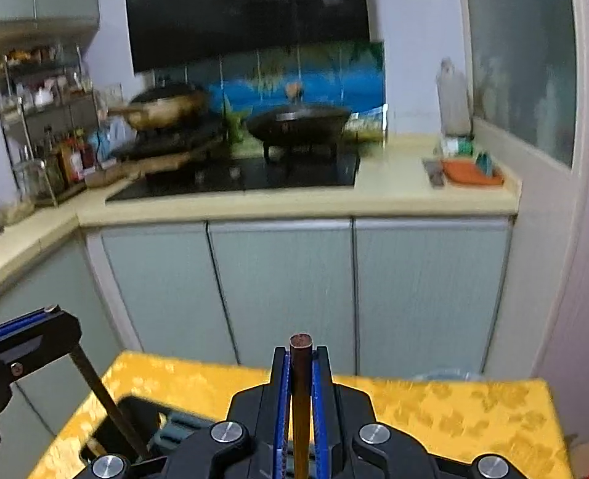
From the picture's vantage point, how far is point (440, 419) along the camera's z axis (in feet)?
1.307

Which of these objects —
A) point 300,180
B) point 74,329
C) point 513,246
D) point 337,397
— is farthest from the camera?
point 300,180

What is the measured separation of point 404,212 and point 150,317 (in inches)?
32.72

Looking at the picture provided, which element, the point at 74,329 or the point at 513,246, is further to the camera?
the point at 513,246

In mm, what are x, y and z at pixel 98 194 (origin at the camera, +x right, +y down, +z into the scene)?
(-666, -162, 1164)

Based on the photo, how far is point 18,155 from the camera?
111.7 cm

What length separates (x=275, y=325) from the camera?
104.0 cm

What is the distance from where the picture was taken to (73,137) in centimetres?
127.0

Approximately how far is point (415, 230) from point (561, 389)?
0.505 metres

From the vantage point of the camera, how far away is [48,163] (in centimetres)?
111.0

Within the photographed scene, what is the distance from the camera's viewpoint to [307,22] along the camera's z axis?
1068 millimetres

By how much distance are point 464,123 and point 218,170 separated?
807 mm

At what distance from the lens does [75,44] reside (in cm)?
124.3

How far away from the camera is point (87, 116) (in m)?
1.388

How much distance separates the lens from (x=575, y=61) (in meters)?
0.429

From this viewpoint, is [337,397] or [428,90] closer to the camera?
[337,397]

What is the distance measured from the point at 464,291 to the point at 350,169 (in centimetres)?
44.5

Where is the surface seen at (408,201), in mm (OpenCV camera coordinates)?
(254, -87, 817)

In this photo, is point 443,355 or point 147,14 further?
point 147,14

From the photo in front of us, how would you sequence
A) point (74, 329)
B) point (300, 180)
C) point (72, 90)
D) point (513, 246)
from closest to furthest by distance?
point (74, 329), point (513, 246), point (300, 180), point (72, 90)

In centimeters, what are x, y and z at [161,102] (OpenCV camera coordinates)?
(-39.2, -40.8, 102.3)

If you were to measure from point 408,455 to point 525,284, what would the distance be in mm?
807

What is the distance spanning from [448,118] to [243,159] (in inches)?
27.49
